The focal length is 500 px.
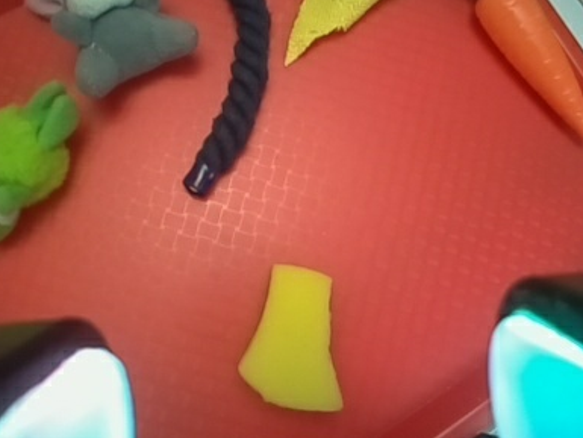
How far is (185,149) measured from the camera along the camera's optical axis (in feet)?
0.777

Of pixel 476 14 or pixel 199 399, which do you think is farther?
pixel 476 14

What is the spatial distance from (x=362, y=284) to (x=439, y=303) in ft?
0.126

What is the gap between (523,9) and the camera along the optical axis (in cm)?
24.1

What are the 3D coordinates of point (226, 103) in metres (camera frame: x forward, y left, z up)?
(0.228, 0.030, 0.053)

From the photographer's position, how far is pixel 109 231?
0.230 metres

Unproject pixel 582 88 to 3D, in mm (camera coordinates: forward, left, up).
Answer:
(250, -155, 68)

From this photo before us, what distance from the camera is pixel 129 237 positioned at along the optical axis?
0.230m

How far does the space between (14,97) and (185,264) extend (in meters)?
0.115

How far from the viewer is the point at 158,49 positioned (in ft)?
0.713

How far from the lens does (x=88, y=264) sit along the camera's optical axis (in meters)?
0.227

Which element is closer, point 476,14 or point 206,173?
point 206,173

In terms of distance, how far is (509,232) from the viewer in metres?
0.245

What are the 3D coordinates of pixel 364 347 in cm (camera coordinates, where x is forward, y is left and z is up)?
(23.2, -3.3, -5.9)

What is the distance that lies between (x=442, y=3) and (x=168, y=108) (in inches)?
6.16

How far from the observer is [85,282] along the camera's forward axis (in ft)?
0.742

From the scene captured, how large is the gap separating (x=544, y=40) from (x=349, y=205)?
134mm

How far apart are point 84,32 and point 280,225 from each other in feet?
0.395

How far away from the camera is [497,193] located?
0.247 meters
